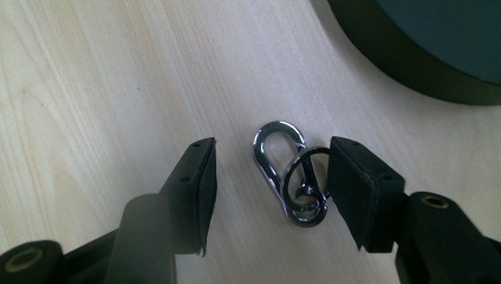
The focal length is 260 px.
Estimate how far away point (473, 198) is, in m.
0.115
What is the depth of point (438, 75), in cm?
9.5
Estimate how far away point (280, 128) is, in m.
0.117
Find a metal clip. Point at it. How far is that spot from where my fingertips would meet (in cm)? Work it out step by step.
Where the fingertips would meet: at (270, 156), depth ≈ 11.2 cm
Metal clip: at (306, 213), depth ≈ 11.5 cm
Ahead = object depth - fingertip depth = 11.5 - 11.2 = 0.3 cm
Right of the fingertips ≈ 1.7 cm
Down from the fingertips ≈ 2.6 cm
Total distance = √(ahead² + right² + down²) = √(0.3² + 1.7² + 2.6²) = 3.1 cm
